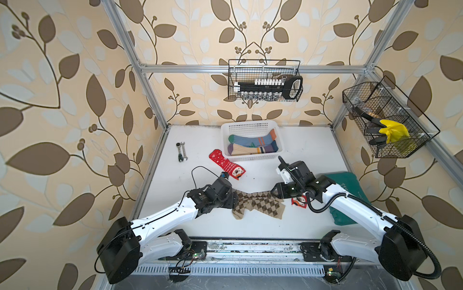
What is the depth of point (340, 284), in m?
0.681
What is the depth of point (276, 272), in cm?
70.6
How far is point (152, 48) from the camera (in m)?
0.880
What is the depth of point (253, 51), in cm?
88.5
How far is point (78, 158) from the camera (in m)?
0.608
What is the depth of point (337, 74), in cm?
97.9
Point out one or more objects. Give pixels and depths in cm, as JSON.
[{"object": "blue striped sock", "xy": [271, 136], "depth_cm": 110.0}, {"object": "black tool in basket", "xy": [381, 139], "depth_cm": 64.7}, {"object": "black socket set holder", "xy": [291, 86], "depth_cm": 85.1}, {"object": "green handled ratchet wrench", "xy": [181, 158], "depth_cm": 104.5}, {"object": "silver wrench", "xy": [182, 144], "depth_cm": 113.0}, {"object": "yellow rubber glove", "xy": [396, 132], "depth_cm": 69.8}]
